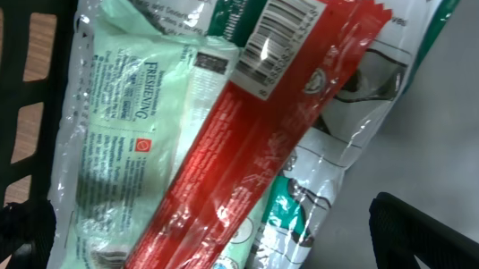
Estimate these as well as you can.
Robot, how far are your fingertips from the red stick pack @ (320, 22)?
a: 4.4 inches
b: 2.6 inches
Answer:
b
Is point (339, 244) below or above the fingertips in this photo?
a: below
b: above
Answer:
a
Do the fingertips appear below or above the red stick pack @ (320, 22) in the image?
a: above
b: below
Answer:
b
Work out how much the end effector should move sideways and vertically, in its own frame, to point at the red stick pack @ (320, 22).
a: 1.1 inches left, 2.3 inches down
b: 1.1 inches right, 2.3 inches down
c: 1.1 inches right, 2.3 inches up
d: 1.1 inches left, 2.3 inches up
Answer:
c
